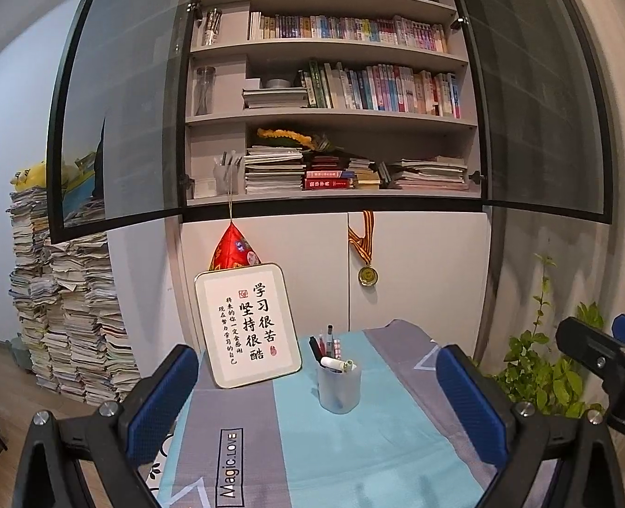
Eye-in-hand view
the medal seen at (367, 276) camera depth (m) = 0.877
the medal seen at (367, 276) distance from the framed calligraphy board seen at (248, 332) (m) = 0.446
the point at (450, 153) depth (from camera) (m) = 1.049
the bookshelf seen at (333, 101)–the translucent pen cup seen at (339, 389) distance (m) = 0.912
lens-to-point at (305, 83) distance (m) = 0.903
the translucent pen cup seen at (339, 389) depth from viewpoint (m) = 0.435
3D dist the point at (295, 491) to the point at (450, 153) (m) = 1.225
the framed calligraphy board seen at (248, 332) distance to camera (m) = 0.562
